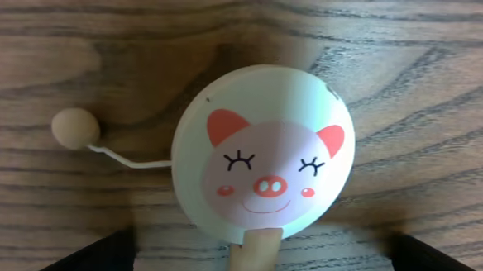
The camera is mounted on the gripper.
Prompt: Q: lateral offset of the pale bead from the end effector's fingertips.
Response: To line the gripper up with the pale bead, it needs to move 57 mm to the left.

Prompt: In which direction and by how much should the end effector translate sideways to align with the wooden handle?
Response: The sideways correction needed to align the end effector with the wooden handle is 3 mm to the left.

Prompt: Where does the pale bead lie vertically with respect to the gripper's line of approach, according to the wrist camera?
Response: Aligning the fingers with the pale bead, as seen in the wrist camera, takes a vertical move of 42 mm up.

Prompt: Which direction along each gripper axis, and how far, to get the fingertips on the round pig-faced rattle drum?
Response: Relative to the jaws and in their own frame, the round pig-faced rattle drum is 1 mm to the right, 41 mm up and 10 mm back.

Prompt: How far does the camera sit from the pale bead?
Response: The pale bead is at a depth of 81 mm.

